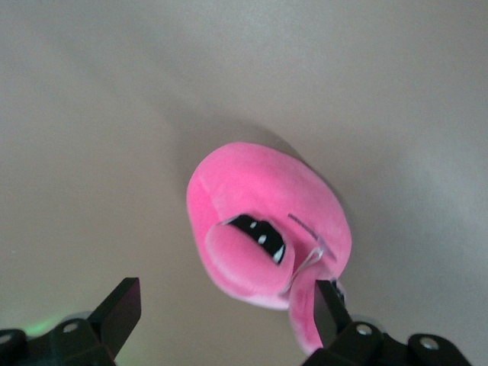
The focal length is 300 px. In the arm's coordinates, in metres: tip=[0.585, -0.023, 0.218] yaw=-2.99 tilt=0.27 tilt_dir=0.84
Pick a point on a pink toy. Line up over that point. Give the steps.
Pink toy: at (271, 232)
Going straight down, the gripper lands at: (234, 282)
Offset right in the picture ≈ 0.019 m
Offset up in the picture ≈ 0.020 m
Picture right, in the arm's axes = (cos(yaw), sin(yaw)) = (cos(-2.99), sin(-2.99)) = (-0.989, -0.151)
Picture up, in the arm's axes = (-sin(yaw), cos(yaw)) = (0.151, -0.989)
Move = offset right × picture right + offset up × picture up = 0.019 × (-0.989, -0.151) + 0.020 × (0.151, -0.989) = (-0.016, -0.023) m
Target = tip + move = (0.585, -0.023) + (-0.016, -0.023) = (0.569, -0.046) m
Distance to move = √((-0.016)² + (-0.023)²) = 0.028 m
Lined up already (within 0.02 m)? 0.028 ≥ 0.02, so no
